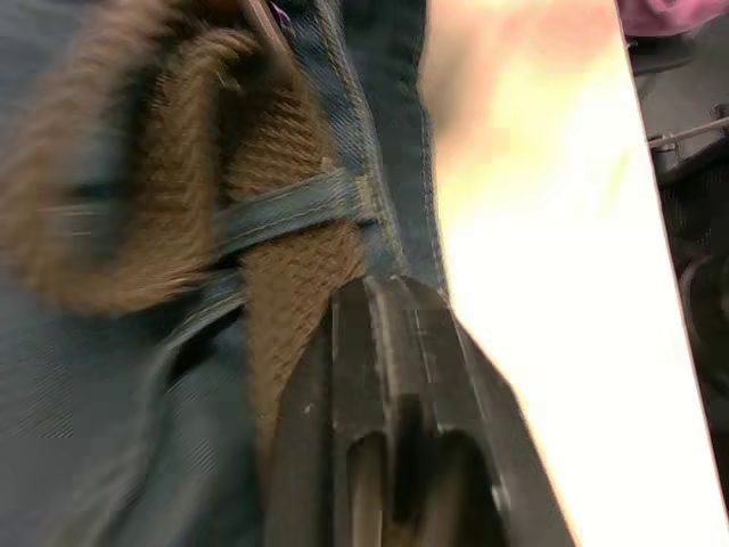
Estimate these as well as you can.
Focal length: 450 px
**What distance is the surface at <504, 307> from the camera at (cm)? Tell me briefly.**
The scene depth at the surface at <504, 307> is 19.4cm.

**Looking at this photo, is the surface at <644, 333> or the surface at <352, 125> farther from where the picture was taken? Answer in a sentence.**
Of the surface at <644, 333> and the surface at <352, 125>, the one with the larger depth is the surface at <644, 333>.

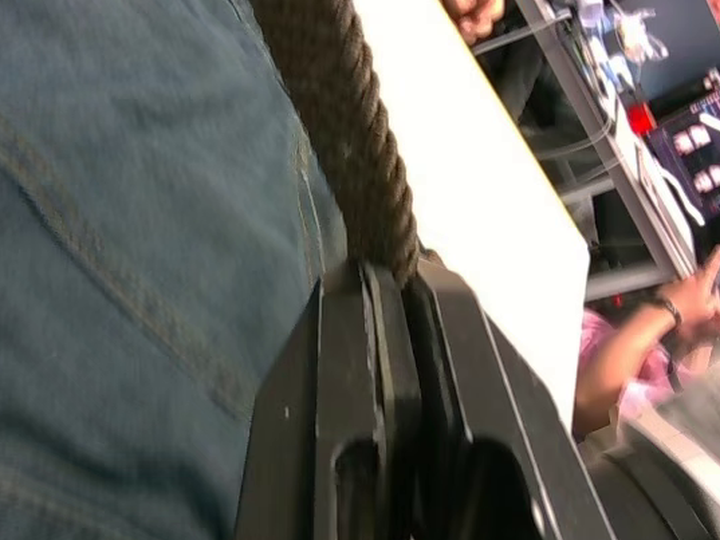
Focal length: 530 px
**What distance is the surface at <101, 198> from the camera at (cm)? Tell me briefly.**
The scene depth at the surface at <101, 198> is 18.7cm.

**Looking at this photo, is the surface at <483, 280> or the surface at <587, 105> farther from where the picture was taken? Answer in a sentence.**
Of the surface at <483, 280> and the surface at <587, 105>, the one with the larger depth is the surface at <587, 105>.

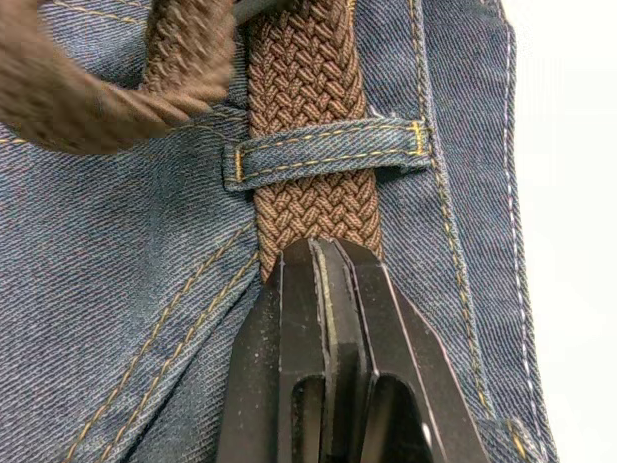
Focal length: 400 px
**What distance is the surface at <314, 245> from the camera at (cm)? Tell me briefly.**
The scene depth at the surface at <314, 245> is 8.5cm.

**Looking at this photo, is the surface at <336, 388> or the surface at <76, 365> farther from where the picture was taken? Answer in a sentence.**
Of the surface at <336, 388> and the surface at <76, 365>, the one with the larger depth is the surface at <76, 365>.

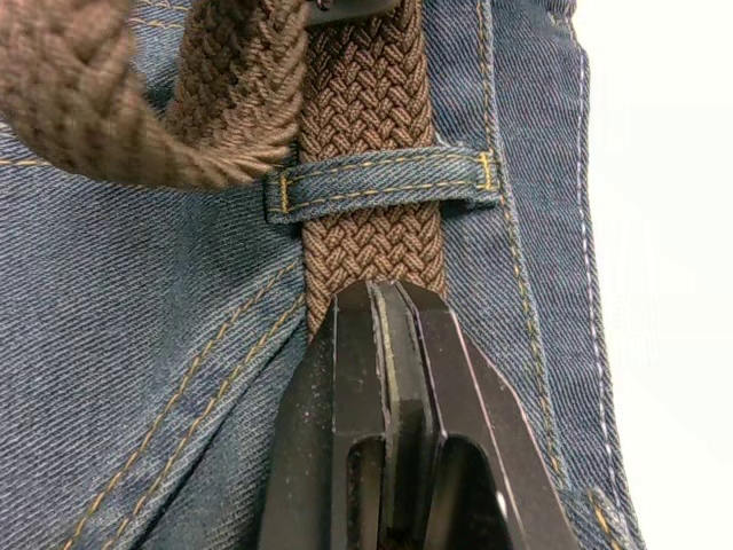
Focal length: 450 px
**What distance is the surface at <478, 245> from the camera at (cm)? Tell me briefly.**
The scene depth at the surface at <478, 245> is 10.4cm.

